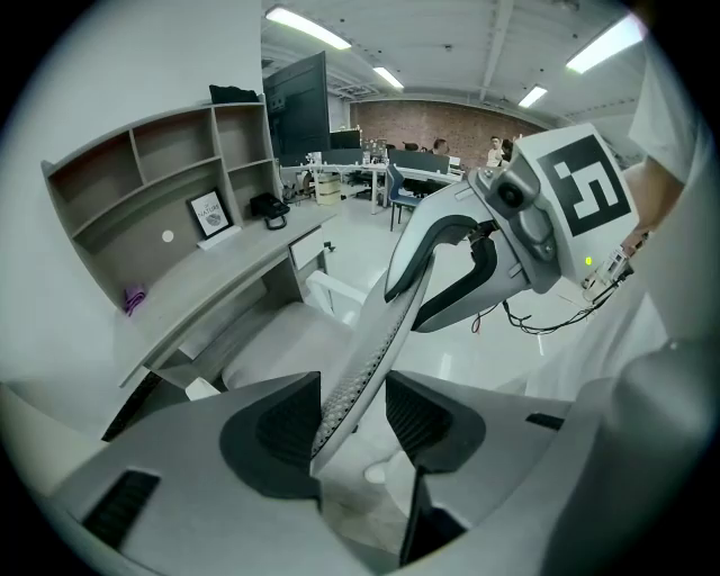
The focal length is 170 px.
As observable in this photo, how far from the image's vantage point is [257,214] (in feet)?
2.64

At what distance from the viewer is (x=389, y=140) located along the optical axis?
14.126ft

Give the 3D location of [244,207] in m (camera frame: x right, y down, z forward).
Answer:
(-0.609, -0.429, 0.752)

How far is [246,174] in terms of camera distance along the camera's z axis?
26.85 inches

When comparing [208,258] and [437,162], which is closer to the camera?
[208,258]

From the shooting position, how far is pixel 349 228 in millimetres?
2340

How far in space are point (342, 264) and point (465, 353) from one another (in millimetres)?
1333

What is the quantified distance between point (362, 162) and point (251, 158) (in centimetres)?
220.5

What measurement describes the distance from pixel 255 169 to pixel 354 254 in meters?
1.27

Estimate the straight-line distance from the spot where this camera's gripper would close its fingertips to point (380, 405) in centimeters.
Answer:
96.7

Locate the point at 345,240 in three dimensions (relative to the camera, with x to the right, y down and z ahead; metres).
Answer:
(-0.170, -0.610, 2.104)

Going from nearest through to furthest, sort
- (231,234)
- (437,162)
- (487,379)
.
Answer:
(231,234) < (487,379) < (437,162)

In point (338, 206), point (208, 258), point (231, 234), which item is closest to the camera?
point (208, 258)

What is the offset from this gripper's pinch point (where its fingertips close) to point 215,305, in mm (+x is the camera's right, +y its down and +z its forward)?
(-448, 0, 317)

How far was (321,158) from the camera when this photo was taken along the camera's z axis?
2.61 m

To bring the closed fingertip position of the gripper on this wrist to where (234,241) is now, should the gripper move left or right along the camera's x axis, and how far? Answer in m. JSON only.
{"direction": "left", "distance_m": 0.541}

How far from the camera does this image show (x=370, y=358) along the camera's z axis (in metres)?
0.10

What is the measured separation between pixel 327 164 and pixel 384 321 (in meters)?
3.41

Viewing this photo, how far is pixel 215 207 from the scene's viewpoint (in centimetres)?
60.9

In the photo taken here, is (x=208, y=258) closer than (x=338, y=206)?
Yes

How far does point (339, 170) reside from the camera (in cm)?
261.1

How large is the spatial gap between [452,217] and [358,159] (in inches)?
117.51

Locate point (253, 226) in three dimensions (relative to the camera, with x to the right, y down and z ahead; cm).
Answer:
(-50.6, -29.5, 71.1)

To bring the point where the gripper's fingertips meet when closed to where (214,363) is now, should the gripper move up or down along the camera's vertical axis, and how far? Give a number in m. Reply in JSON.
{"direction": "down", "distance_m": 0.327}

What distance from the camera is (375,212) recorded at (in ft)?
9.27

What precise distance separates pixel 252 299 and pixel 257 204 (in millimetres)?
550

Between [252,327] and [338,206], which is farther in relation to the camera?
[338,206]
